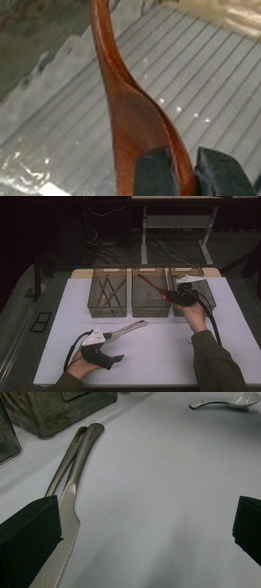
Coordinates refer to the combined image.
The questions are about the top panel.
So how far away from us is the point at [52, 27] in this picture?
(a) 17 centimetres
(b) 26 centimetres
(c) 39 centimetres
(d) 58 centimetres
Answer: (b) 26 centimetres
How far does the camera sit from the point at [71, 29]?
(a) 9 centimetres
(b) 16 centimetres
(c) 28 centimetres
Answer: (c) 28 centimetres
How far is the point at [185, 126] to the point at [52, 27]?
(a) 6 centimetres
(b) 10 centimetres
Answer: (b) 10 centimetres
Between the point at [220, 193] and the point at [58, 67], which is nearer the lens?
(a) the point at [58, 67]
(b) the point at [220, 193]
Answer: (b) the point at [220, 193]
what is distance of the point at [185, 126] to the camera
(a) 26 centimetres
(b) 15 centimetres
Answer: (a) 26 centimetres
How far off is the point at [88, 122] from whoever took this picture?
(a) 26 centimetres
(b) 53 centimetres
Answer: (a) 26 centimetres
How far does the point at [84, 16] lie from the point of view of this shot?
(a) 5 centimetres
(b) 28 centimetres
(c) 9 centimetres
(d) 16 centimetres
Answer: (b) 28 centimetres
